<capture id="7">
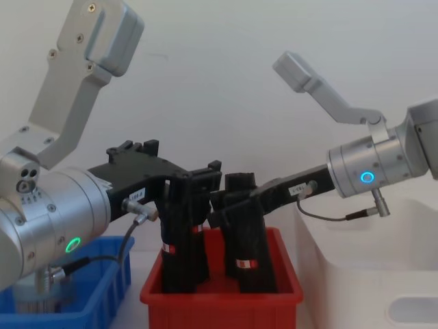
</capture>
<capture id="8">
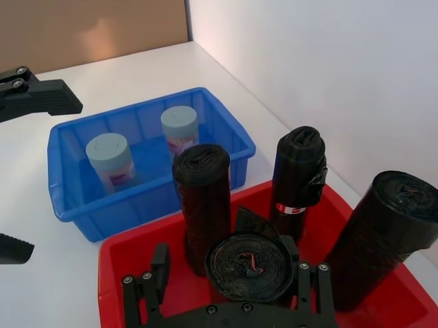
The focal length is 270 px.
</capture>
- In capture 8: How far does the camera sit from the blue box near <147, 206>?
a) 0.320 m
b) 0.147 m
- a) 0.320 m
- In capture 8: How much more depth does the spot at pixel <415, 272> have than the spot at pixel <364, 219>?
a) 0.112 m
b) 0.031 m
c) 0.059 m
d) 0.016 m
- a) 0.112 m
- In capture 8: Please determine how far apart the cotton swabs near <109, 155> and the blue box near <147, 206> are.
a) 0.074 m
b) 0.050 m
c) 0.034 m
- a) 0.074 m
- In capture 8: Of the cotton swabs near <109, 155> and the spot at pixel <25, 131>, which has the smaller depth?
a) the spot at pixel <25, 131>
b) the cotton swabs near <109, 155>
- b) the cotton swabs near <109, 155>
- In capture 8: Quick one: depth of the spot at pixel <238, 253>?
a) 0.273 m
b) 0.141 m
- b) 0.141 m
